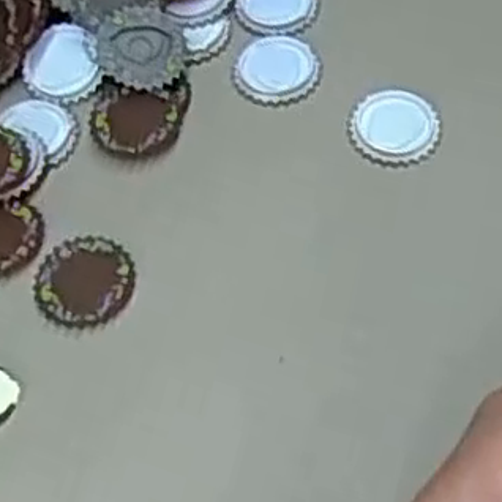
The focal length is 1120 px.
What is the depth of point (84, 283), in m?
0.326
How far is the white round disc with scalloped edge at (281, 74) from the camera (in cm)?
37.3
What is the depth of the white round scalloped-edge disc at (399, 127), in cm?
35.9
